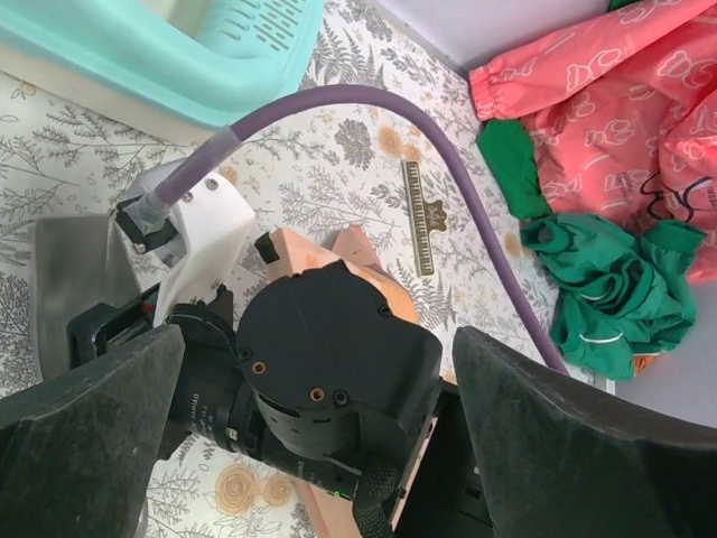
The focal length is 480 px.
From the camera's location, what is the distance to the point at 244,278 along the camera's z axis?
1.436 ft

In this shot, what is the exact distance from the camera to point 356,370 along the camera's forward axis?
154 millimetres

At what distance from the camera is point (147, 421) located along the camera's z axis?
0.383 feet

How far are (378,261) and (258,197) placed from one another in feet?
0.481

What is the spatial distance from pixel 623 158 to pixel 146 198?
77.1 cm

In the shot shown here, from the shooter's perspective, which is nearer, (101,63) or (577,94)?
(101,63)

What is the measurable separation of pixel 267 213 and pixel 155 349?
355mm

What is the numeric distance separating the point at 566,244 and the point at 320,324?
639 millimetres

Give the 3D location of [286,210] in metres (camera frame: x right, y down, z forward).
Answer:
(-0.074, -0.059, 0.483)

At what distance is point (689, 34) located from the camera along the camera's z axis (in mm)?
598

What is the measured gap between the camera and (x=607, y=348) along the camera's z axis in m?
0.753

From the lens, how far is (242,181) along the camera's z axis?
1.500ft

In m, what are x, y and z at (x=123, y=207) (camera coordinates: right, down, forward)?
(-0.100, -0.026, 0.198)

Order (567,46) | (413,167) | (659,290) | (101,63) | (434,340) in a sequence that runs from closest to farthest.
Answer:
(434,340), (101,63), (413,167), (567,46), (659,290)

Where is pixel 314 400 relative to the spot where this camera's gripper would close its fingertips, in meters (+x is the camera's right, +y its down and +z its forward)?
(-0.001, 0.021, 0.001)

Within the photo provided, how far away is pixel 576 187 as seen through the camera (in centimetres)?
79.9

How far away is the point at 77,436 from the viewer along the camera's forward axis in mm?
83

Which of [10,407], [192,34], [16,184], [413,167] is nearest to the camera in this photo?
[10,407]

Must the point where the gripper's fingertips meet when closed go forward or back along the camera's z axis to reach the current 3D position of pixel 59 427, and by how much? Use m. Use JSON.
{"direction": "back", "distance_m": 0.072}

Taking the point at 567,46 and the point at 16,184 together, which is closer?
the point at 16,184

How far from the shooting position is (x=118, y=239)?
359mm

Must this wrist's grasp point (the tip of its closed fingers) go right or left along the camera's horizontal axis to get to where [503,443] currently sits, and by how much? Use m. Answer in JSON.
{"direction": "right", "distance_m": 0.045}

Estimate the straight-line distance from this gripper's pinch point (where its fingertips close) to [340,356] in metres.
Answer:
0.014

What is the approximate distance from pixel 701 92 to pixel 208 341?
68.1cm

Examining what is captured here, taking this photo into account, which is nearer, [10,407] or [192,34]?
[10,407]

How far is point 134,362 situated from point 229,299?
158 millimetres

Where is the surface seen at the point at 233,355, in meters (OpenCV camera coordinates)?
(-0.061, 0.042, 0.230)
